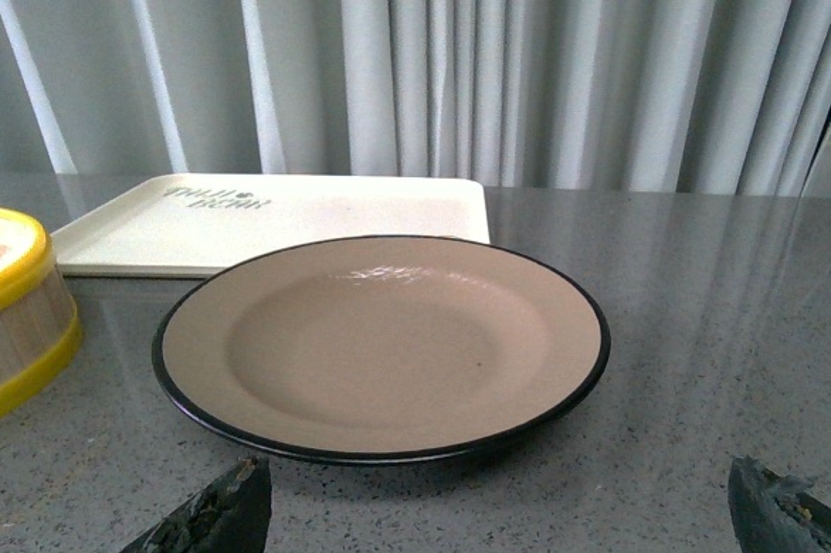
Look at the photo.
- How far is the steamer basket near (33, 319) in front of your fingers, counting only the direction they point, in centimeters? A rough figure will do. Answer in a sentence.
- The remaining forward travel before the fingers are even with the steamer basket near (33, 319) is 20cm.
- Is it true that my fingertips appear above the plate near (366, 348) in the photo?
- No.
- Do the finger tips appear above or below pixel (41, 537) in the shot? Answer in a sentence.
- The finger tips appear above pixel (41, 537) in the shot.
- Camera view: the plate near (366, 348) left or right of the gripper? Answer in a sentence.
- To grasp the plate near (366, 348), the jaws have to slide left.
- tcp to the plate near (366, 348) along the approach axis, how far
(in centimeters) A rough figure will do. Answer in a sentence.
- The approach-axis offset between the TCP and the plate near (366, 348) is 20cm.
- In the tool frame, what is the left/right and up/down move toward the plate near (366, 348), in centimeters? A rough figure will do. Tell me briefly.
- You'd move 5cm to the left and 9cm down.
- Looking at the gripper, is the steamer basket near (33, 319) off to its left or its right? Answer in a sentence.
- With the gripper as reference, the steamer basket near (33, 319) sits to the left.
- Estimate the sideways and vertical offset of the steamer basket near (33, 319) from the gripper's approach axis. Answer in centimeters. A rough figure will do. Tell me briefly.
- Move 23cm to the left and 7cm down.
